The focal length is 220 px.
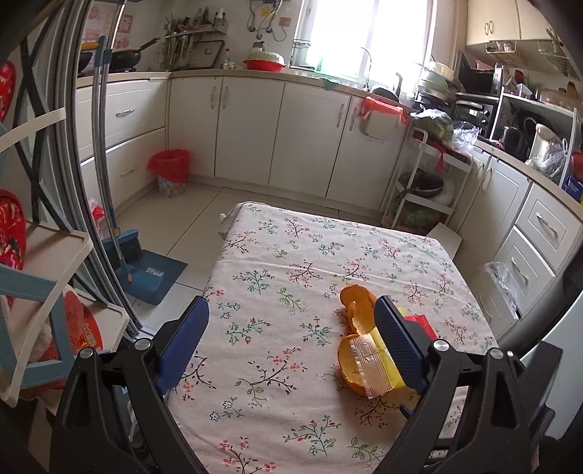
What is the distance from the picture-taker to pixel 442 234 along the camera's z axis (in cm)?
93.1

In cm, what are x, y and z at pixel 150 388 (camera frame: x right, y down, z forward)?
(-4.2, 4.6, 4.7)

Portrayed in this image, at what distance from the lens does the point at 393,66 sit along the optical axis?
1.243m

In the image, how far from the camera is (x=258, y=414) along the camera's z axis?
163 mm

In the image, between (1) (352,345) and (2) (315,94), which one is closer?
(1) (352,345)

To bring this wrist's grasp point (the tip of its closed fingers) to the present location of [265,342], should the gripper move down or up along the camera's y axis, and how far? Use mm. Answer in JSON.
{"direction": "down", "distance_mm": 84}

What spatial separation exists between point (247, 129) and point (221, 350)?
1237 millimetres

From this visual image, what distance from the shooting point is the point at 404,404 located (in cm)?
18.1

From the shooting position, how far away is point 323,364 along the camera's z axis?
22.3 centimetres

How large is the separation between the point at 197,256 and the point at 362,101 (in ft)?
3.762

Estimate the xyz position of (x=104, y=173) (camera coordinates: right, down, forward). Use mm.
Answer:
(-485, -166, 420)

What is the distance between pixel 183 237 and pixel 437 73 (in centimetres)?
195.4

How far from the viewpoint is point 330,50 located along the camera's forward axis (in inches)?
50.49

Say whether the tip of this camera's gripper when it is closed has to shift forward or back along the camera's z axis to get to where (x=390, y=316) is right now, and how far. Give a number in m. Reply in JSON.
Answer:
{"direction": "back", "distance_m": 0.039}

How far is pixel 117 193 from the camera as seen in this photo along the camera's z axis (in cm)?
91.1

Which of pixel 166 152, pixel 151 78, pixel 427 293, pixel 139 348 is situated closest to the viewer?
pixel 139 348

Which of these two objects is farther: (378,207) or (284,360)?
(378,207)

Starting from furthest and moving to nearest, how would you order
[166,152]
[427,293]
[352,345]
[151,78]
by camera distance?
[166,152], [151,78], [427,293], [352,345]

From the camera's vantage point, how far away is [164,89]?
3.256ft

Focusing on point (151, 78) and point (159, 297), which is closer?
point (159, 297)

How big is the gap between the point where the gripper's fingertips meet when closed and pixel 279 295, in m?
0.171

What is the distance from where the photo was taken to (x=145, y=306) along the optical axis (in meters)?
0.649

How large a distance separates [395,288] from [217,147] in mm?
1280

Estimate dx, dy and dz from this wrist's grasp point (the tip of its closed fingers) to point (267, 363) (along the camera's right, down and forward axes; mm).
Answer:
(-24, 100, 83)

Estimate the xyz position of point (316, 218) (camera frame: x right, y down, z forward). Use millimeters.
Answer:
(56, -39, 471)

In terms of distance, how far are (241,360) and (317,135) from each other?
1208 mm

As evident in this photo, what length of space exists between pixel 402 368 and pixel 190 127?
4.881ft
